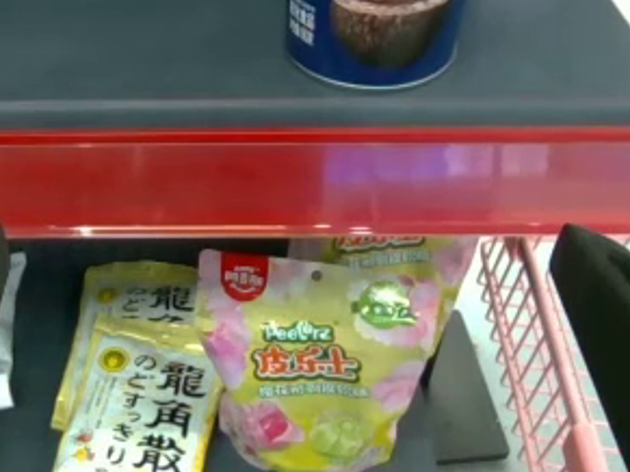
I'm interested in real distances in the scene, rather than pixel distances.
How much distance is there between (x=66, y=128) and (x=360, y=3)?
0.360 feet

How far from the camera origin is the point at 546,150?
263mm

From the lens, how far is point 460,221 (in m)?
0.270

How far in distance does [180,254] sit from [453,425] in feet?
2.123

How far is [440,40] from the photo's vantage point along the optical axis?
0.258 m

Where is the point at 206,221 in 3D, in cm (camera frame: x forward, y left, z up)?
(26.0, 4.1, 0.5)

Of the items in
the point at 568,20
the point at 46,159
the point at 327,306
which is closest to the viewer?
the point at 46,159

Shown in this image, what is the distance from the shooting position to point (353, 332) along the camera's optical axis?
19.80 inches

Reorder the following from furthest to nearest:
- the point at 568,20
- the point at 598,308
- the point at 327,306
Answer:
the point at 327,306, the point at 568,20, the point at 598,308

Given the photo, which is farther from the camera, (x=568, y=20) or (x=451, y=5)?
(x=568, y=20)

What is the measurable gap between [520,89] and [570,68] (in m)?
0.025

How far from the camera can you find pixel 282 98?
25.6 cm

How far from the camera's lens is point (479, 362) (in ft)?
4.111

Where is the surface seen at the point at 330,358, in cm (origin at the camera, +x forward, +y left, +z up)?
(51.3, -0.9, -8.8)

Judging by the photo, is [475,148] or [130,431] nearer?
[475,148]

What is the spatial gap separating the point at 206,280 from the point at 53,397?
0.227 metres

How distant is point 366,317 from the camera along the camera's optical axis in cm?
50.0

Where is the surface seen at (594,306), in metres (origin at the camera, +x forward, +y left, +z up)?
(0.121, -0.044, -0.012)

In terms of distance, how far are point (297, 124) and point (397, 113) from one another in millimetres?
35

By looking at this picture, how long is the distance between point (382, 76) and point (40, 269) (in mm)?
561

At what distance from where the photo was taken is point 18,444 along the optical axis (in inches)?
23.16

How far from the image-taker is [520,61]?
10.94 inches

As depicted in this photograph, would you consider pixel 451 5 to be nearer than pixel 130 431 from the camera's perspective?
Yes
